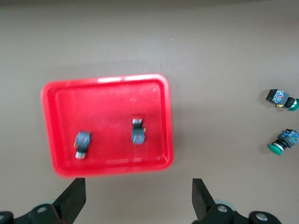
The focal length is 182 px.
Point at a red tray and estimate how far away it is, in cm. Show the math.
Position in the image: (112, 107)
Edges: (46, 131), (171, 120)
Span in pixels = √((171 - 46)² + (131 - 120)²) = 125 px
True span ≈ 33.6 cm
Depth = focal length · true span / span in pixels = 182 · 33.6 / 125 = 48.9 cm
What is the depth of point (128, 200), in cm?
54.8
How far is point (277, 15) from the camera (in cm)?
48.5
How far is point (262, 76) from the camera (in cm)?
50.8
